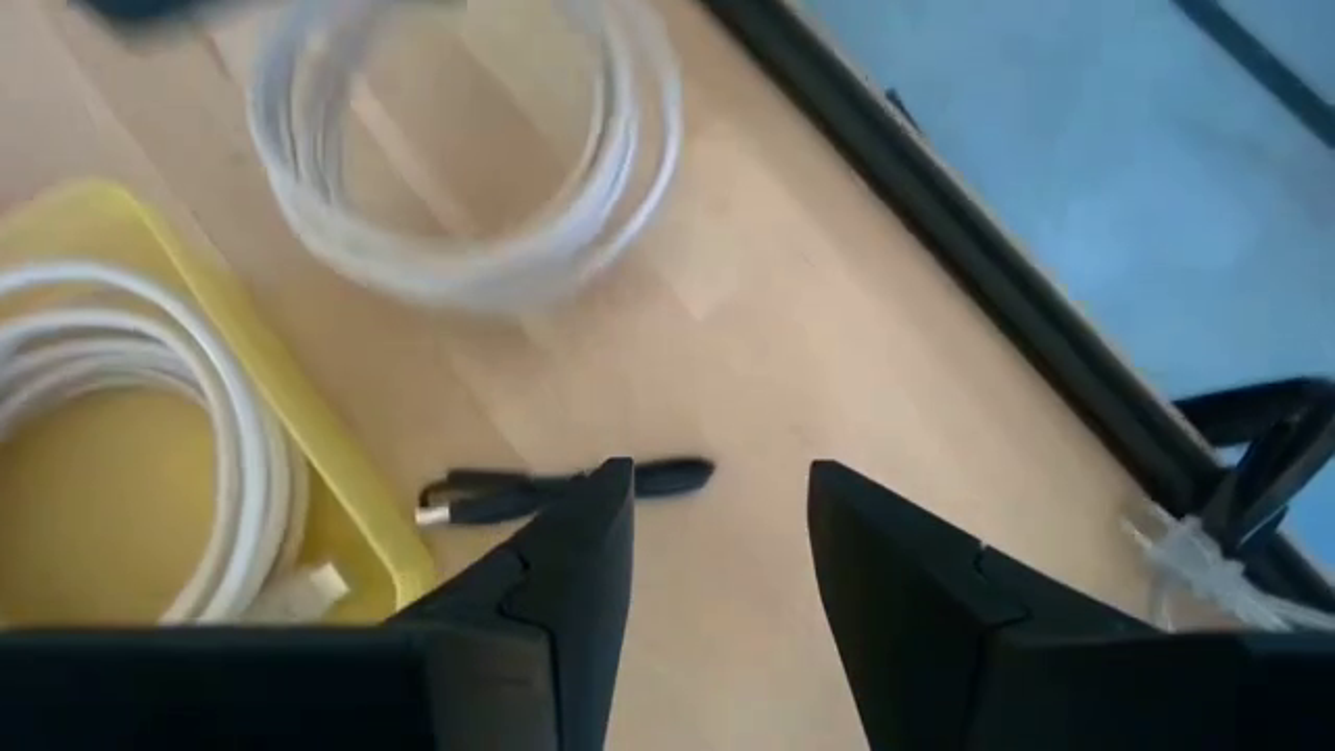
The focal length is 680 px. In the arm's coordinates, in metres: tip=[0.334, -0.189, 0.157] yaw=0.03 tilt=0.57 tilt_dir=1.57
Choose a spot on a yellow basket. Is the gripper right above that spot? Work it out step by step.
Yellow basket: pixel (105, 512)
Going straight down, the gripper lands at: (680, 506)
Offset right in the image ≈ -0.226 m
Offset up in the image ≈ -0.004 m
Image right, in the arm's axes = (cos(yaw), sin(yaw)) = (cos(0.03), sin(0.03)) = (1.000, 0.030)
Image up, in the arm's axes = (-sin(yaw), cos(yaw)) = (-0.030, 1.000)
Move = offset right × image right + offset up × image up = -0.226 × (1.000, 0.030) + (-0.004) × (-0.030, 1.000) = (-0.226, -0.011) m
Goal = tip + move = (0.334, -0.189) + (-0.226, -0.011) = (0.108, -0.200) m
Distance to move = √((-0.226)² + (-0.011)²) = 0.226 m
Lined up (within 0.02 m)? 0.226 ≥ 0.02, so no
